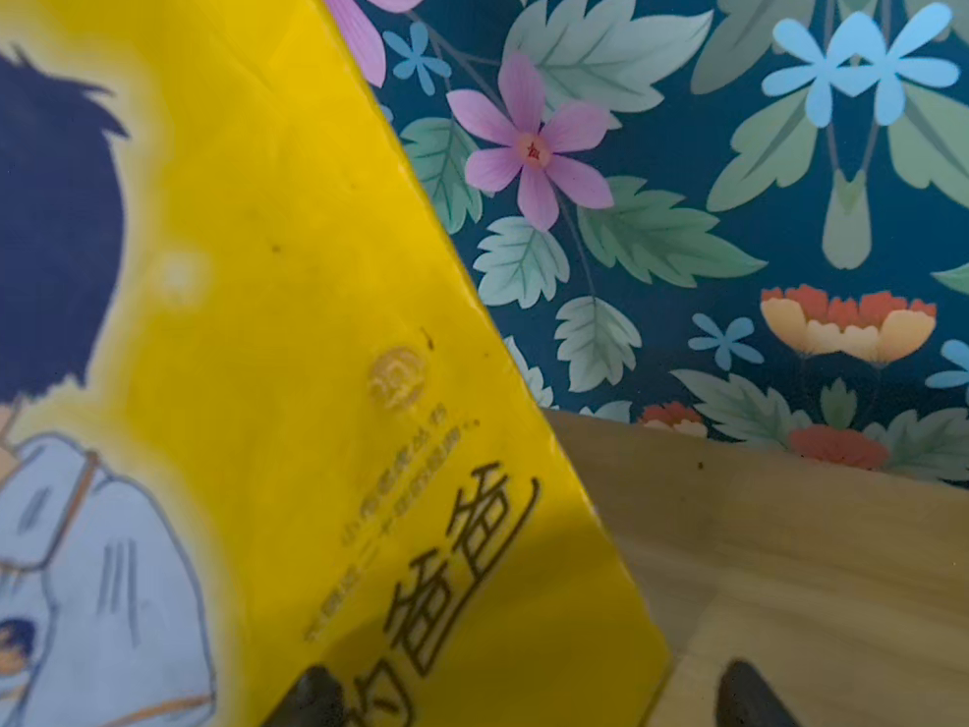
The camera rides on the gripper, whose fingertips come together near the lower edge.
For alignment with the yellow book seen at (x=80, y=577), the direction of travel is left.
